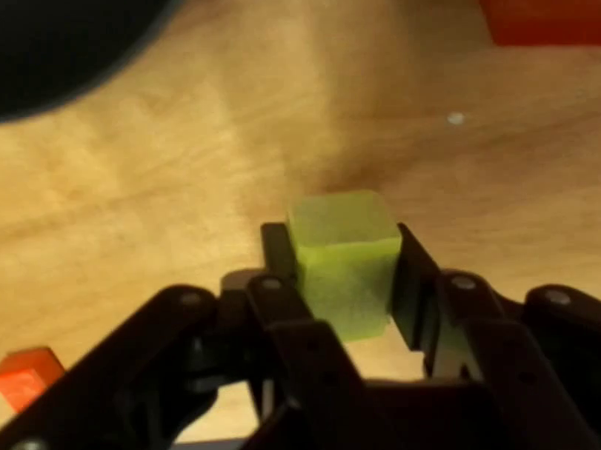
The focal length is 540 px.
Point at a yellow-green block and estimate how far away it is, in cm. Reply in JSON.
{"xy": [342, 225], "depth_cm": 15.3}
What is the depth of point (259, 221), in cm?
22.6
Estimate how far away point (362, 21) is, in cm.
18.1
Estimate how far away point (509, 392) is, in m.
0.084
